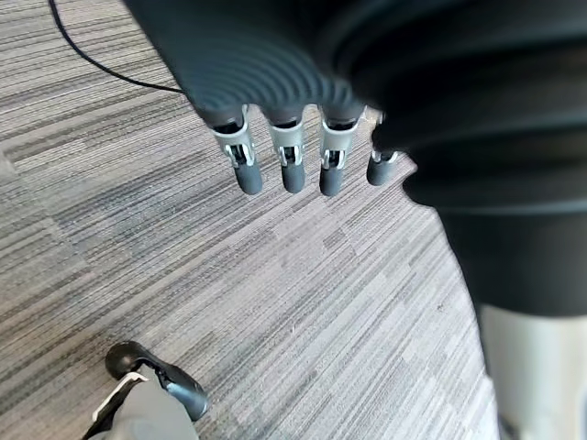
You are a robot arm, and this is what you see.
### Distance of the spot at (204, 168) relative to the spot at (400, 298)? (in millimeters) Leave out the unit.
655

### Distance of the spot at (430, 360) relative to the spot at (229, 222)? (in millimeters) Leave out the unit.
740

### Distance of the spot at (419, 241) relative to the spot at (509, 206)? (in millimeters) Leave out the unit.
949

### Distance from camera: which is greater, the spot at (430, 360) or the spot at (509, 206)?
spot at (430, 360)

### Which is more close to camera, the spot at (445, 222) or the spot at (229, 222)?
spot at (445, 222)

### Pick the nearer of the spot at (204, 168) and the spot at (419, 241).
spot at (204, 168)

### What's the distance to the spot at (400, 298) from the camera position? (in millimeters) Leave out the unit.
836

